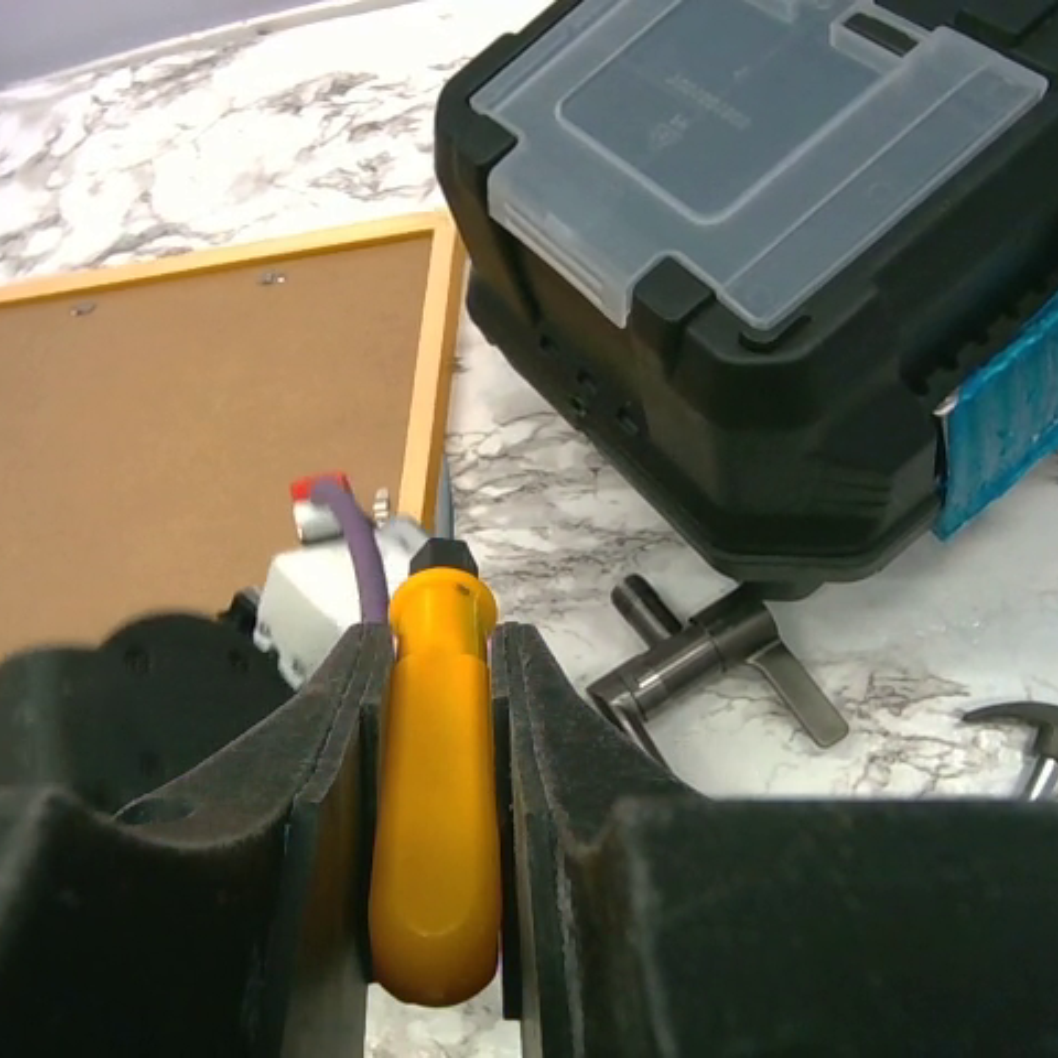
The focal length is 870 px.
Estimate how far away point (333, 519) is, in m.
0.276
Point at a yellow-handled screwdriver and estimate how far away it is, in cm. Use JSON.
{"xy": [437, 876], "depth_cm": 9.2}
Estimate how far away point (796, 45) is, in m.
0.259
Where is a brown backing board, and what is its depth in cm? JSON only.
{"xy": [109, 435], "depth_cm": 57.4}
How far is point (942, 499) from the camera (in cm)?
29.8
